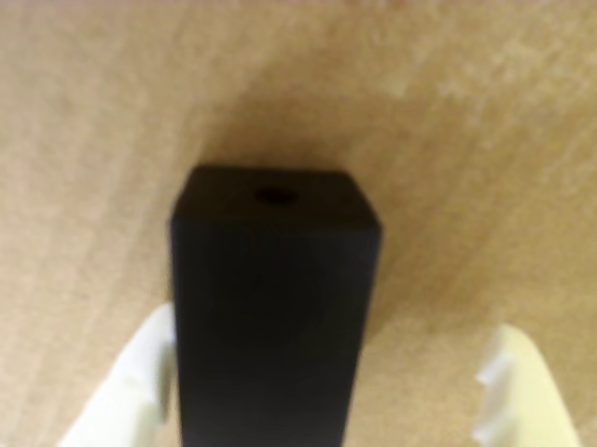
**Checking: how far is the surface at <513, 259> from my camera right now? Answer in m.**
about 0.119 m

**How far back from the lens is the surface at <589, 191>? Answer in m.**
about 0.115 m

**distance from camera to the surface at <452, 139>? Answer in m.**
about 0.108 m

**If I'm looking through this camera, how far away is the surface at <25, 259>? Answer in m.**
about 0.108 m

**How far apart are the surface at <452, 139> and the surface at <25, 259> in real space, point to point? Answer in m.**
about 0.060 m

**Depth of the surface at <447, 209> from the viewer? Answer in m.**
about 0.113 m

